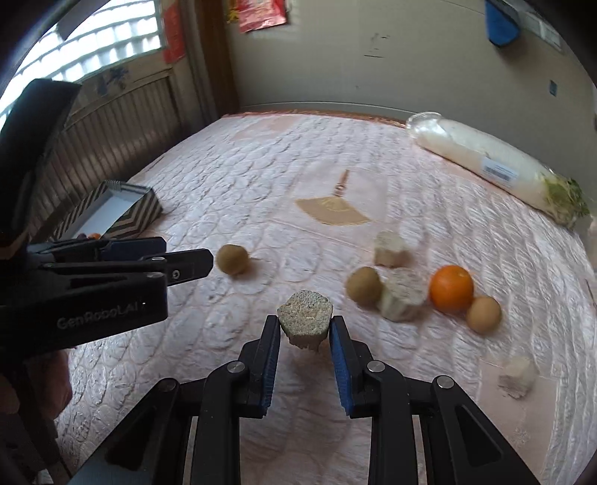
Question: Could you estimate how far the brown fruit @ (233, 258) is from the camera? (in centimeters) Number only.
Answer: 16.5

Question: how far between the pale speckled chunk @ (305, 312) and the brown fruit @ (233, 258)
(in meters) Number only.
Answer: 0.076

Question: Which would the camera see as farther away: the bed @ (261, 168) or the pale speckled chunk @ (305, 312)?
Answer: bed

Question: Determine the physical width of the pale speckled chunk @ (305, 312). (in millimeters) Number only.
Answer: 28

